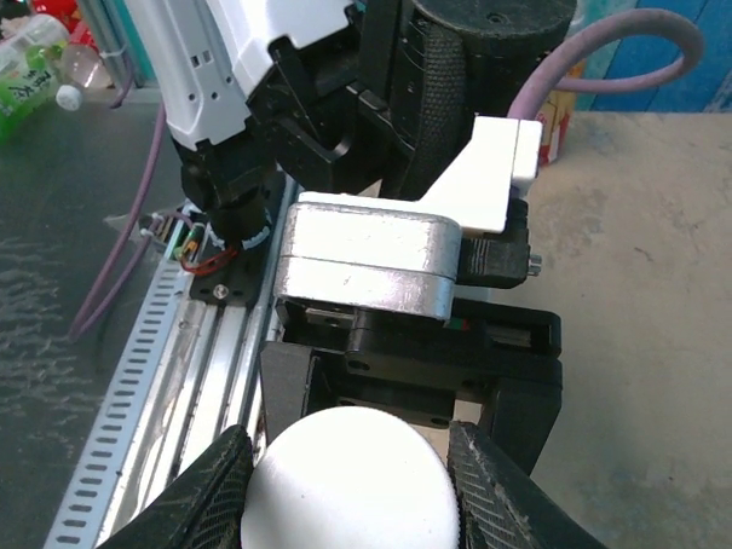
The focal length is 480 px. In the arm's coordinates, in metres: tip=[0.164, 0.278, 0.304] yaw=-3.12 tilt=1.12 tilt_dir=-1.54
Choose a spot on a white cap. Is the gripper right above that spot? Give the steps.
White cap: at (351, 496)
Spot straight below the gripper: (352, 448)
Offset right in the picture ≈ 0.001 m
Offset up in the picture ≈ -0.011 m
Picture right, in the arm's axes = (cos(yaw), sin(yaw)) = (cos(-3.12), sin(-3.12)) = (-1.000, -0.022)
Picture up, in the arm's axes = (-sin(yaw), cos(yaw)) = (0.022, -1.000)
Move = offset right × picture right + offset up × picture up = 0.001 × (-1.000, -0.022) + (-0.011) × (0.022, -1.000) = (-0.001, 0.011) m
New position = tip + move = (0.164, 0.278) + (-0.001, 0.011) = (0.163, 0.289) m
Distance to move = √((-0.001)² + 0.011²) = 0.011 m
Lined up (within 0.02 m)? 0.011 < 0.02, so yes
